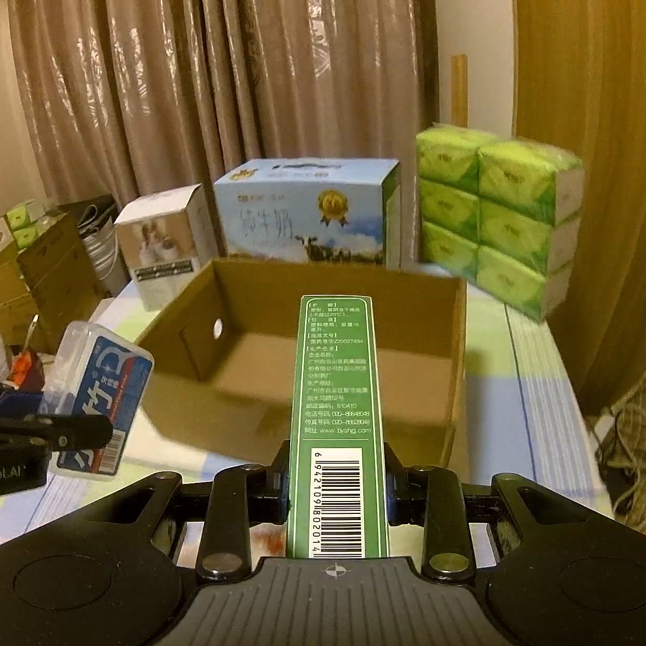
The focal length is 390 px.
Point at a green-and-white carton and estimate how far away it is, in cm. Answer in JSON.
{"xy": [337, 517], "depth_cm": 9.6}
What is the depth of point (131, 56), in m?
1.004
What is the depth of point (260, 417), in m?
0.331
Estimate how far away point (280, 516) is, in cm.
9.6
